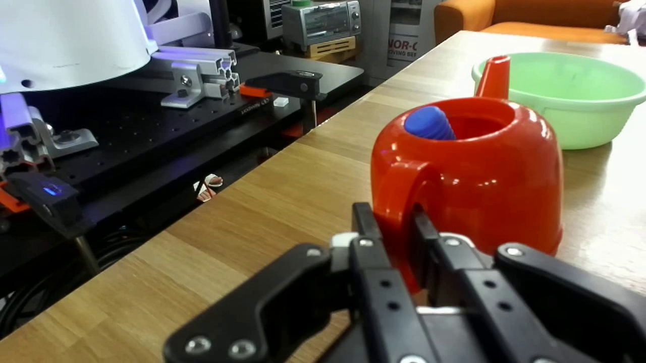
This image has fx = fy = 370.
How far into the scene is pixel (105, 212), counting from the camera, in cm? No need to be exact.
27cm
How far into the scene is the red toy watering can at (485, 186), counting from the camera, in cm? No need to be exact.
16cm
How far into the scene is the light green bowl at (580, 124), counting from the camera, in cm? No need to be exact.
33cm
